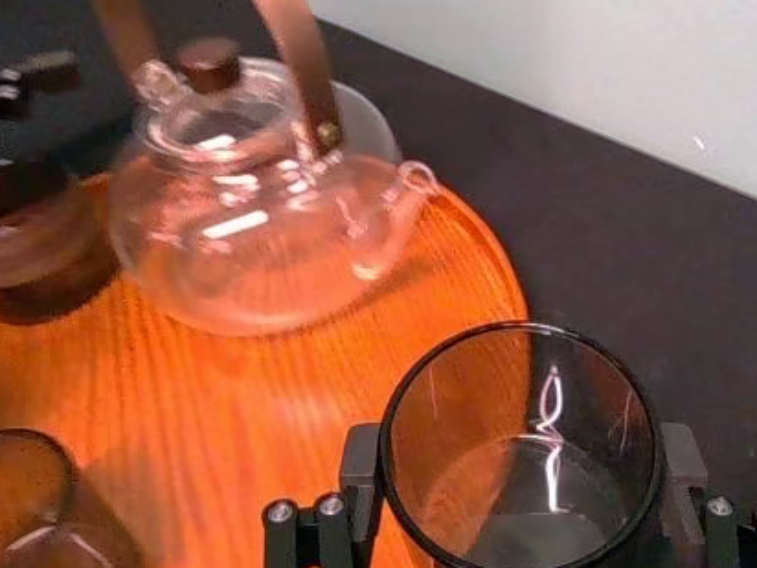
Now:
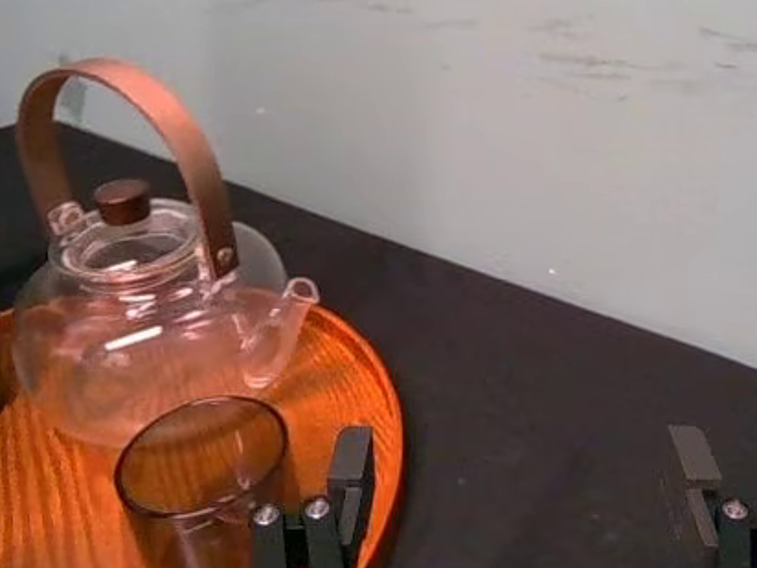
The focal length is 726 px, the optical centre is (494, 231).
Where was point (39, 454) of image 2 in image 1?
[149, 334]
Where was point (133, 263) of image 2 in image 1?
[226, 139]
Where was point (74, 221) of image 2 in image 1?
[161, 83]
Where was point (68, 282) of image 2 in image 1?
[159, 160]
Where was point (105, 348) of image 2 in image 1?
[204, 235]
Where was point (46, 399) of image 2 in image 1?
[149, 281]
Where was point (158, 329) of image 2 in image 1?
[259, 215]
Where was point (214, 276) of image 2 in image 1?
[316, 155]
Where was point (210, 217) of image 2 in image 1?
[308, 88]
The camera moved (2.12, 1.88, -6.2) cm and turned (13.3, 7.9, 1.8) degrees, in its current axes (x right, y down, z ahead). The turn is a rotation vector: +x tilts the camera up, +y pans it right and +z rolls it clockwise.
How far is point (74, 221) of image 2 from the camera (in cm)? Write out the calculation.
In image 1: (161, 83)
Lens distortion: small
Without the rotation = (161, 83) rotated by (-13.3, -7.9, -1.8) degrees = (36, 262)
Parallax in y = 262 - 221 = 41 px
Pixels from centre = 262 - 231 = 31 px
Depth = (focal length * move down - pixels from centre * move ahead) / parallax = (726 * 1.88 - 31 * (-6.2)) / 41 = (1364.88 - (-192.2)) / 41 = 1557.08 / 41 = 38.0 cm
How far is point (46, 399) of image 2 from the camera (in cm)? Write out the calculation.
In image 1: (149, 281)
Lens distortion: small
Without the rotation = (149, 281) rotated by (-13.3, -7.9, -1.8) degrees = (0, 483)
Parallax in y = 483 - 399 = 84 px
Pixels from centre = 483 - 231 = 252 px
Depth = (focal length * move down - pixels from centre * move ahead) / parallax = (726 * 1.88 - 252 * (-6.2)) / 84 = (1364.88 - (-1562.4)) / 84 = 2927.28 / 84 = 34.8 cm
